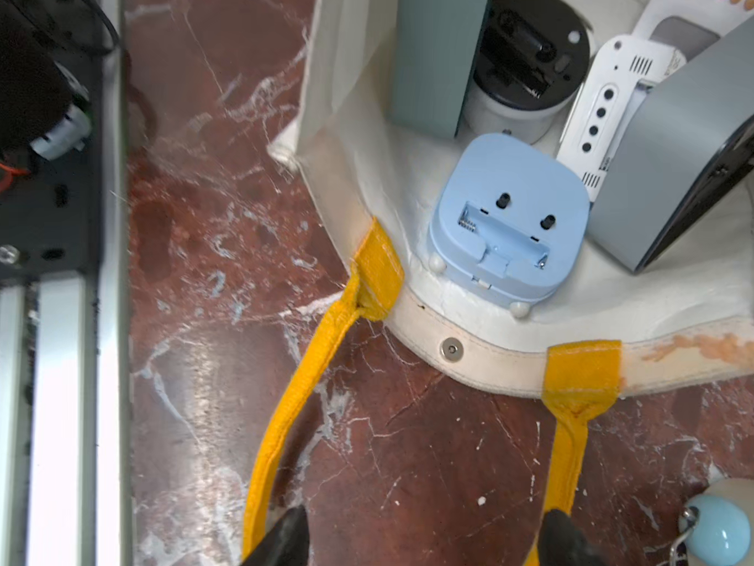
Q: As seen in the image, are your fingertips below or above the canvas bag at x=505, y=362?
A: Below
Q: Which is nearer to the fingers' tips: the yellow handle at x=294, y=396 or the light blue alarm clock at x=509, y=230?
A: The yellow handle
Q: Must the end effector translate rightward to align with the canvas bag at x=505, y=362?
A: Yes
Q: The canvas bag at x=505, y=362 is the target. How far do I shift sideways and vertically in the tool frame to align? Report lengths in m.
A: 0.050 metres to the right; 0.041 metres down
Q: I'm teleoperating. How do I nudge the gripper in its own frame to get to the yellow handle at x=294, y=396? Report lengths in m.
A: 0.063 metres to the left; 0.028 metres down; 0.082 metres forward
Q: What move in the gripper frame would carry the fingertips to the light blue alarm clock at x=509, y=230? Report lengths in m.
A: 0.051 metres to the right; 0.029 metres up; 0.156 metres forward
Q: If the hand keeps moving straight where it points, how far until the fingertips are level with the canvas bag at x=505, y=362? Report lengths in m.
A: ~0.131 metres
